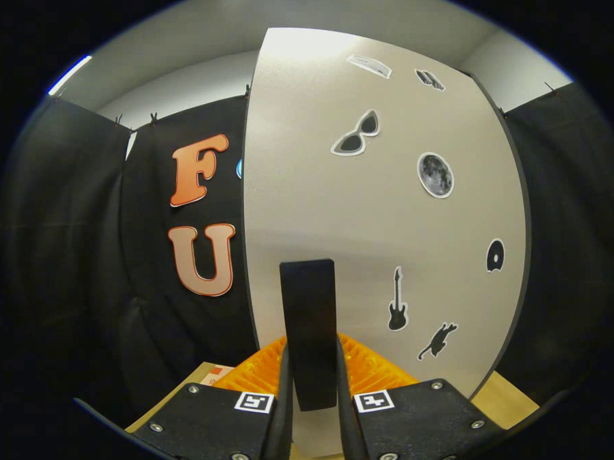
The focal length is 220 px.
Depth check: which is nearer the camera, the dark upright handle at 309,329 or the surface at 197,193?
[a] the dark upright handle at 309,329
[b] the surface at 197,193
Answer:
a
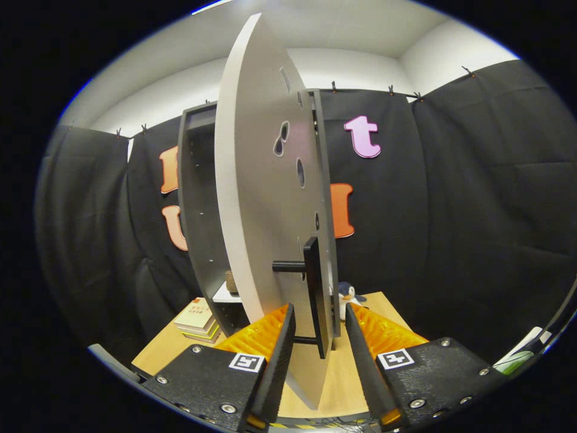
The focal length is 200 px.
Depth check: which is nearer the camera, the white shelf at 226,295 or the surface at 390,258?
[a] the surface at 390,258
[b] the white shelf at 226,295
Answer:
b
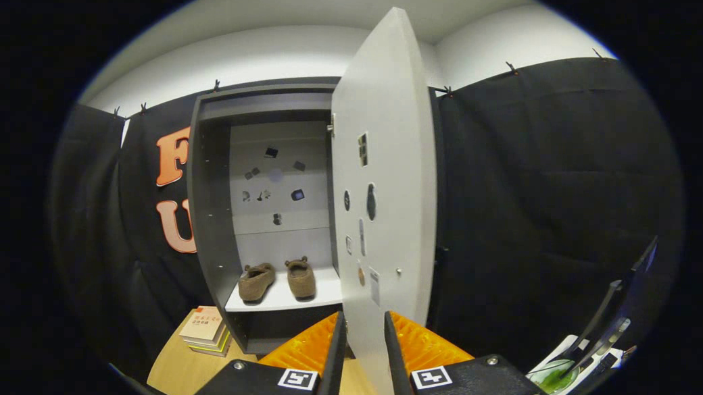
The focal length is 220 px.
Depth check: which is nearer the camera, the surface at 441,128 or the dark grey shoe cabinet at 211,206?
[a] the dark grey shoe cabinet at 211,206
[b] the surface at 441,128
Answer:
a
